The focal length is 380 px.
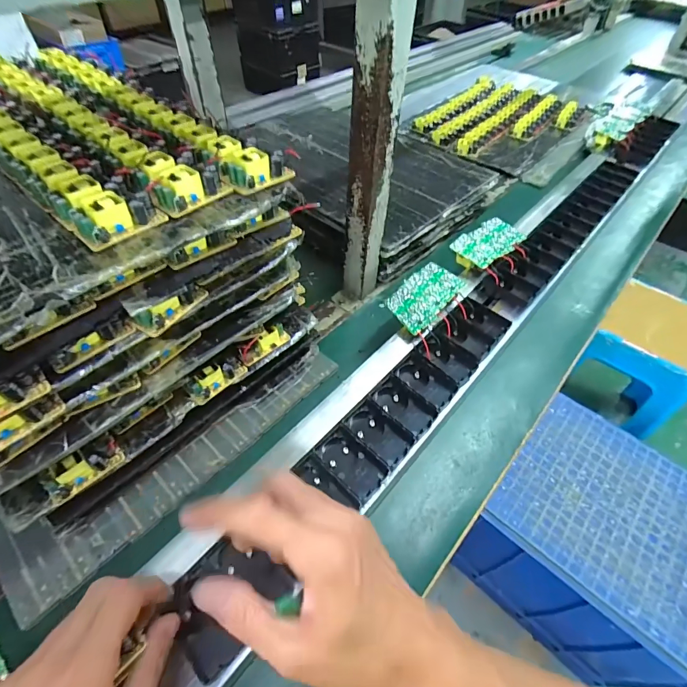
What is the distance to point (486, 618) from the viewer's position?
960 millimetres

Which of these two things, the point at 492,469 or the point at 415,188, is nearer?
the point at 492,469

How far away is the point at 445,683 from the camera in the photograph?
0.701 ft

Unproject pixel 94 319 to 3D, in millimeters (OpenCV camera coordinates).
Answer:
(-190, -19, 290)

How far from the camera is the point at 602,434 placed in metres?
0.873

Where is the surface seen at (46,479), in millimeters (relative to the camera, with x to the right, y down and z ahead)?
(-259, 118, 331)

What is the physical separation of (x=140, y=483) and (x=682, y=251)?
2424 millimetres

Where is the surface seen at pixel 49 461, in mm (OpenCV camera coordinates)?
(-241, 97, 312)

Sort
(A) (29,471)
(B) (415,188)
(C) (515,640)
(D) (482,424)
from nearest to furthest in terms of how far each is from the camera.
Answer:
(A) (29,471) < (D) (482,424) < (B) (415,188) < (C) (515,640)

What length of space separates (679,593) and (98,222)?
1046mm

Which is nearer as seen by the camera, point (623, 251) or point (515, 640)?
point (623, 251)

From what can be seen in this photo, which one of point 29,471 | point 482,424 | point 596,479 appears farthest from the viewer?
point 596,479

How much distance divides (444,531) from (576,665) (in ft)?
2.701

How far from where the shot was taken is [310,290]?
0.696m

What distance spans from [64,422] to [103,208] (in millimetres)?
184

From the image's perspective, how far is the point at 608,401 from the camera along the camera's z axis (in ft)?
4.349

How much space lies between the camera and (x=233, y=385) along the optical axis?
1.421ft

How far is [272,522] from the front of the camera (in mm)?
214

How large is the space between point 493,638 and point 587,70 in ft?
6.138

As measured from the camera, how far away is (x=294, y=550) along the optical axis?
209 mm

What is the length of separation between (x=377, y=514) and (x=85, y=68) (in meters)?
0.645

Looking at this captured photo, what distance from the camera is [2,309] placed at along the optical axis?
9.98 inches
